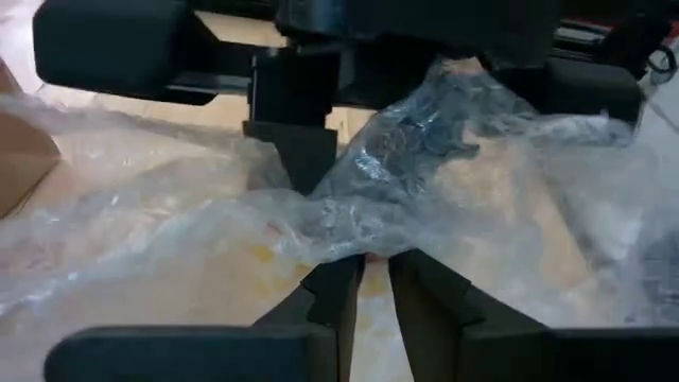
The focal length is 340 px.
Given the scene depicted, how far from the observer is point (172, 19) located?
0.323 feet

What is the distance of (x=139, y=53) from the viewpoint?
0.322ft

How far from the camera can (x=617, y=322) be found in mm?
205

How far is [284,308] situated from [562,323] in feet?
0.66

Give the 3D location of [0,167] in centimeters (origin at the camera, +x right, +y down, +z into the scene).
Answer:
(-20.3, -1.6, 20.2)

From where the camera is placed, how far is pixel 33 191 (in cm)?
23.0

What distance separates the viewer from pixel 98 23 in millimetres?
96

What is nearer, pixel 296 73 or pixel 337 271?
pixel 337 271

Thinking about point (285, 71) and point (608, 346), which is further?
point (285, 71)

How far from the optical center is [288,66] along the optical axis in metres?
0.12

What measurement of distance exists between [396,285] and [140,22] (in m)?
0.10

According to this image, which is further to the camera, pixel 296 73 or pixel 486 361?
pixel 296 73

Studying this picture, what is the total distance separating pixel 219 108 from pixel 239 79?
0.697ft

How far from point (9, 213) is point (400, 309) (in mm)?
253

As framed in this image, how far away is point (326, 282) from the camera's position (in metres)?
0.07

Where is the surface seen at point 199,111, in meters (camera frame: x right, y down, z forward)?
(-0.132, -0.077, 0.317)

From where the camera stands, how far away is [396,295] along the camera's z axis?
3.76 inches

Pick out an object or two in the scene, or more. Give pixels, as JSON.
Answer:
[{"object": "bubble wrap", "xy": [365, 246]}]
